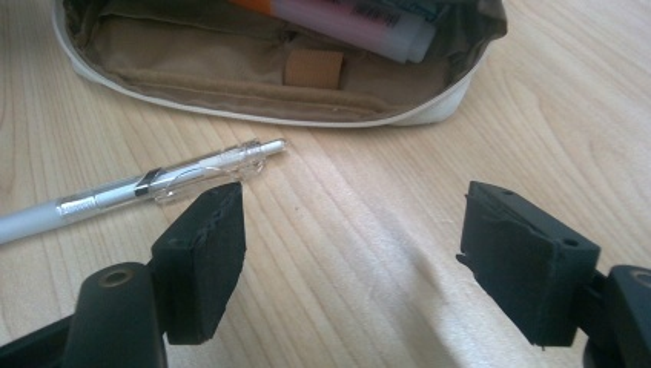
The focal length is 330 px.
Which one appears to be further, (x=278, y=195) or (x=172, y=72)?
(x=172, y=72)

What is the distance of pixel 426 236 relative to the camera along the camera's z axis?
0.134m

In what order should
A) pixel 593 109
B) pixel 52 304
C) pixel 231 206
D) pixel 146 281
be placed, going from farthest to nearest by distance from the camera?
1. pixel 593 109
2. pixel 52 304
3. pixel 231 206
4. pixel 146 281

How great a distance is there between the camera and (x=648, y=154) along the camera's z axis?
147mm

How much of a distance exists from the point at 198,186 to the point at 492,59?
0.529ft

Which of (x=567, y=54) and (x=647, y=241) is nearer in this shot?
(x=647, y=241)

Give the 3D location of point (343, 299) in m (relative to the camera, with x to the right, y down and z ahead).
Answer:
(0.007, 0.043, 0.125)

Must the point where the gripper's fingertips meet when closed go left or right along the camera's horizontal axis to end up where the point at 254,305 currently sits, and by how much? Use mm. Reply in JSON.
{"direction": "left", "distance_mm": 35}

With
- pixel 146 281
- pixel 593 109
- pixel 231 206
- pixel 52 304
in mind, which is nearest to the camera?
pixel 146 281

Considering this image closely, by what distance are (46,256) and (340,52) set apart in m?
0.152

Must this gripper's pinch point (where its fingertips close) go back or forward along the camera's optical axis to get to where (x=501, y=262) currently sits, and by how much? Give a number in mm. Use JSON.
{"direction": "back", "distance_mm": 32}

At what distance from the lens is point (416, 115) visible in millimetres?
147

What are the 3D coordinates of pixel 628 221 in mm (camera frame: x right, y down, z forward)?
(123, 15, 134)

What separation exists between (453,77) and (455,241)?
7.5 cm

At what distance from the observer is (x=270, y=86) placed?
158 millimetres

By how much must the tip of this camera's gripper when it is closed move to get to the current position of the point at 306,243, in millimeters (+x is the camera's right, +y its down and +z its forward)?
(-16, 17, 22)

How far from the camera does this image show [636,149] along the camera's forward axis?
14.9 centimetres

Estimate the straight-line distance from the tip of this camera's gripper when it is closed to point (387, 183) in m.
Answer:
0.038

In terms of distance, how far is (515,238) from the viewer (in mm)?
76

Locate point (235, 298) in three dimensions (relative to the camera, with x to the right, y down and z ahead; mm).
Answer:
(-34, 43, 126)

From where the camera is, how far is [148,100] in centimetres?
16.1

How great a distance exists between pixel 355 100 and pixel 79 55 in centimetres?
13.8

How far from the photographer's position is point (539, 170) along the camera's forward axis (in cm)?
14.5

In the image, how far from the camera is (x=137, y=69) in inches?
6.56

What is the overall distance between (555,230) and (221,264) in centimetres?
7.4

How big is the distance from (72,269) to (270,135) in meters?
0.098

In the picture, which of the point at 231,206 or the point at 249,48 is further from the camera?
the point at 249,48
